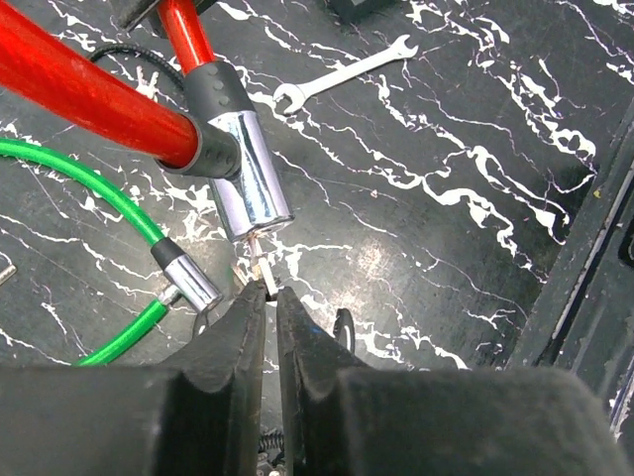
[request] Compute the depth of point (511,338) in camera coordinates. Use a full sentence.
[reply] From the viewpoint of this photo, point (511,338) is 0.362 meters away.
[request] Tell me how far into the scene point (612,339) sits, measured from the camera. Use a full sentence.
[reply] Looking through the camera, point (612,339) is about 0.383 meters away.
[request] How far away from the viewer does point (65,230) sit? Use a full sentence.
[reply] In this image, the depth of point (65,230) is roughly 0.295 meters.
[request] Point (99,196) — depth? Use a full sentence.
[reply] The camera is separated from point (99,196) by 0.304 meters.
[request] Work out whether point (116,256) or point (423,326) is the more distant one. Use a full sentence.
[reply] Between point (116,256) and point (423,326), the more distant from the lens is point (423,326).
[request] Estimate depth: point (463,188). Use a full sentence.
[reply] The depth of point (463,188) is 0.371 meters.
